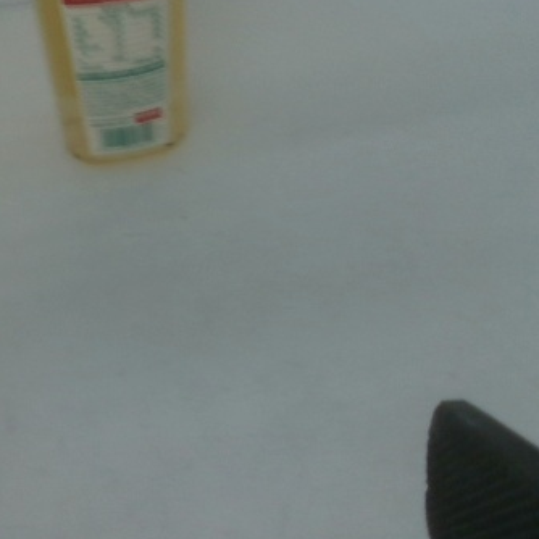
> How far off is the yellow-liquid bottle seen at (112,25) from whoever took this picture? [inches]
10.8 in
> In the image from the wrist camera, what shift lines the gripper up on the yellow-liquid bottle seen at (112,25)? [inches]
left 1.1 in, then up 2.3 in
